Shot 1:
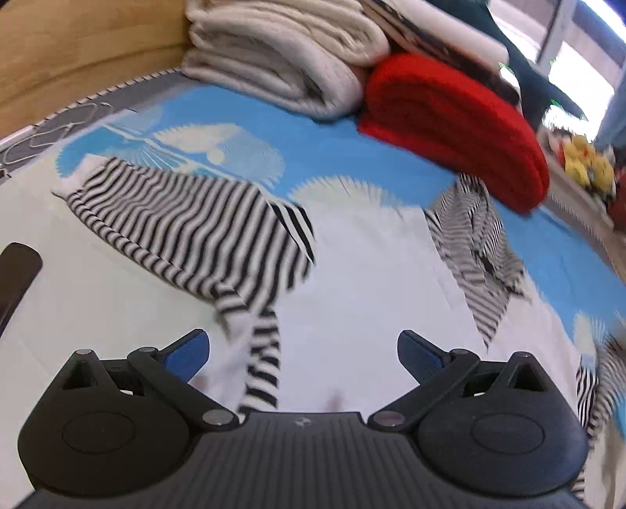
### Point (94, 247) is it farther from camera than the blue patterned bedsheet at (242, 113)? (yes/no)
No

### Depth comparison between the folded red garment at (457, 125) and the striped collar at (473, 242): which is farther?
folded red garment

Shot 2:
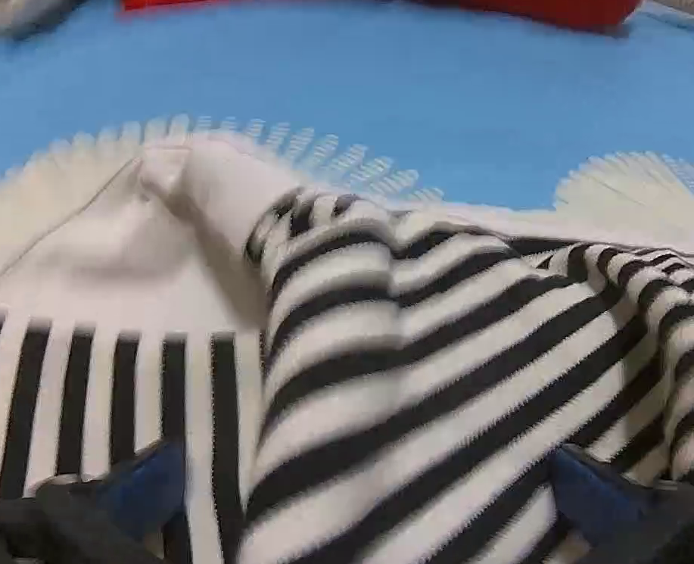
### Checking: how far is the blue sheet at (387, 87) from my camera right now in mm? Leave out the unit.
385

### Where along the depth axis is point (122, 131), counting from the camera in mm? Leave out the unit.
321

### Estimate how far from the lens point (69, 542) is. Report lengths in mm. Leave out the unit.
71

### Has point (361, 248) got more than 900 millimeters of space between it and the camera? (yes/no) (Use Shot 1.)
No

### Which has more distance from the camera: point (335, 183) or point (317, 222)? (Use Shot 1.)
point (335, 183)

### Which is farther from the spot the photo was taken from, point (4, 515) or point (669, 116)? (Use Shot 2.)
point (669, 116)

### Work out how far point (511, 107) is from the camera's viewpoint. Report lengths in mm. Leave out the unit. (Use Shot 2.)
379

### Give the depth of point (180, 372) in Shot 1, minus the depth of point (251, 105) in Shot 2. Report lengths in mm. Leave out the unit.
-252

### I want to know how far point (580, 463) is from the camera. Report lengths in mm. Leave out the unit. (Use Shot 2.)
116

